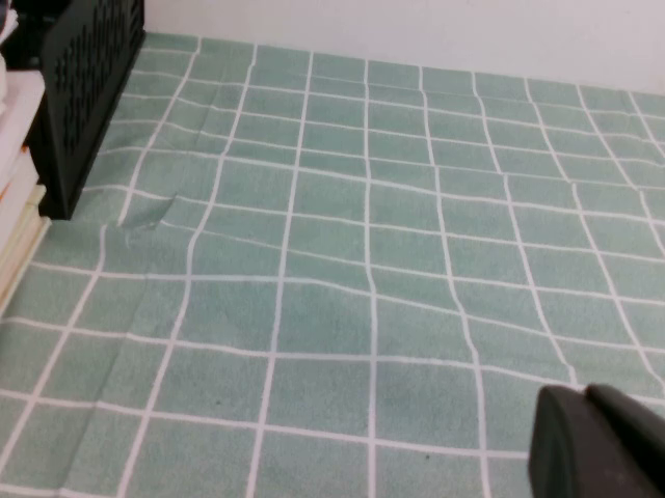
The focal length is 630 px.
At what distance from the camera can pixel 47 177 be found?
300mm

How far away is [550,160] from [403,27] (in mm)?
159

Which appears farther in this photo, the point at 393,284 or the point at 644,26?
the point at 644,26

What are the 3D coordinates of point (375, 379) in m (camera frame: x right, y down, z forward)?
(0.023, 0.054, 0.276)

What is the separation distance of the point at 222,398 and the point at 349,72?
12.30 inches

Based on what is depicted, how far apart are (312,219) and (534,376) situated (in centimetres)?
14.3

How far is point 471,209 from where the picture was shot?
0.381 m

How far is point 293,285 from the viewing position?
1.020 ft

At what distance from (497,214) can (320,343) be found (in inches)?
6.20

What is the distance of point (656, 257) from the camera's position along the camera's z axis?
371mm

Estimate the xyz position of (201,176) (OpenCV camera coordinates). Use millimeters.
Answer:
(-72, -47, 367)

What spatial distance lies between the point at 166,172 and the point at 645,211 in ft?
0.987

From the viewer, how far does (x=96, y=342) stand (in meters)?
0.272

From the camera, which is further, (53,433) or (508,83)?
(508,83)

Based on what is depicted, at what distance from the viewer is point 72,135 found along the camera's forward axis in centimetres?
32.3

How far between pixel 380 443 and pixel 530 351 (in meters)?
0.094

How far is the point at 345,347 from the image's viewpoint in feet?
0.941

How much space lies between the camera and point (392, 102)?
46.4 cm

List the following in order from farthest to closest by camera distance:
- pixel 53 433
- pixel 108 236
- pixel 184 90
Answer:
pixel 184 90
pixel 108 236
pixel 53 433

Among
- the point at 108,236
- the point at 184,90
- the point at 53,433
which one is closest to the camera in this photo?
the point at 53,433

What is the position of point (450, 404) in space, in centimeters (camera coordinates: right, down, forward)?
(5.4, 6.4, 27.2)

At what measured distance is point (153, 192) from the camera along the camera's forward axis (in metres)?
0.350

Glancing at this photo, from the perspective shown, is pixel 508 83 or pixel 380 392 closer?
pixel 380 392
